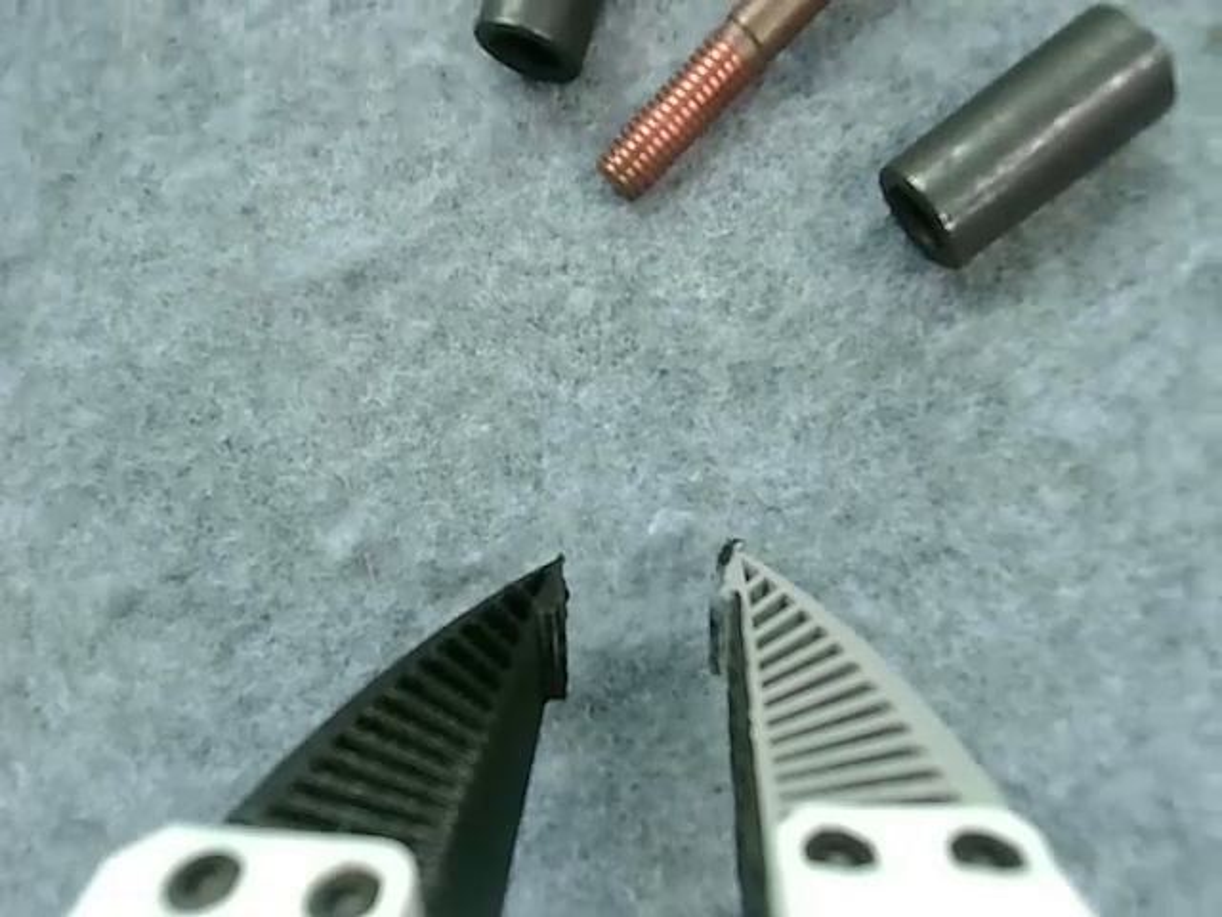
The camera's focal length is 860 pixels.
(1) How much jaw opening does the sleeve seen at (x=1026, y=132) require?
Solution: 1.7 cm
